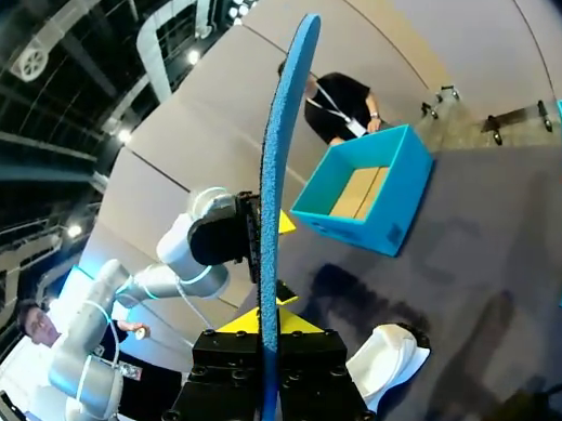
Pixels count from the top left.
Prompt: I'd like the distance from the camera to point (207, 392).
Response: I'd estimate 5.2 cm.

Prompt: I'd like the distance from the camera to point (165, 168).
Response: I'd estimate 149.5 cm.

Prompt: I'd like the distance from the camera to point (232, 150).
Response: I'd estimate 176.5 cm.

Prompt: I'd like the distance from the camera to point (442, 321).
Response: I'd estimate 29.3 cm.

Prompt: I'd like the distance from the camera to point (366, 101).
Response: I'd estimate 139.0 cm.

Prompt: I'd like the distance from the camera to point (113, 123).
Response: I'd estimate 423.8 cm.

